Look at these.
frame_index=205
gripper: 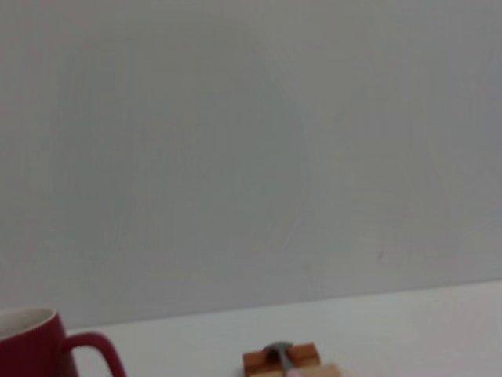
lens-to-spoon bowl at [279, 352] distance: 383mm
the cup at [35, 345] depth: 301mm
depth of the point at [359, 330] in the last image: 471mm
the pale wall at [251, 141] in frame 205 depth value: 552mm
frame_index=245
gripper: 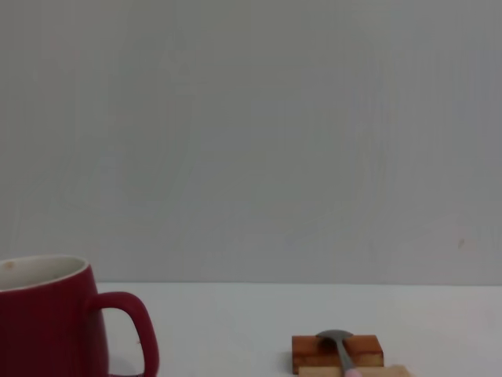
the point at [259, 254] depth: 529mm
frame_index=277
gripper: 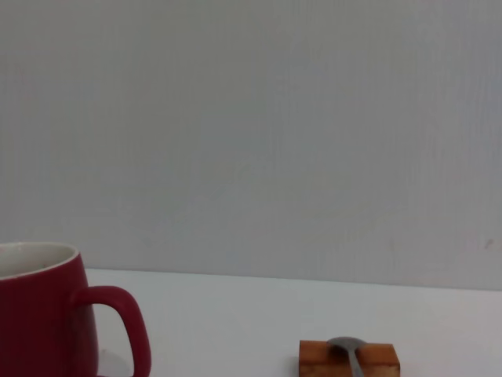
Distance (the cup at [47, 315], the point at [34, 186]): 326mm
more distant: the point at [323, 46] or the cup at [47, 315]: The point at [323, 46]
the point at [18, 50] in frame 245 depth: 509mm
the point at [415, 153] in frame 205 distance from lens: 560mm
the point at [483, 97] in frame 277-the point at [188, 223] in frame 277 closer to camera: The point at [483, 97] in frame 277
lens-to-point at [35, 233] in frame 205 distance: 563mm
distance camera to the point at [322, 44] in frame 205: 538mm
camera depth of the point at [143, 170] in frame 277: 502mm
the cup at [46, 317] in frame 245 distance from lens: 256mm
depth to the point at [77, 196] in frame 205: 556mm
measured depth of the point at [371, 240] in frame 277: 480mm
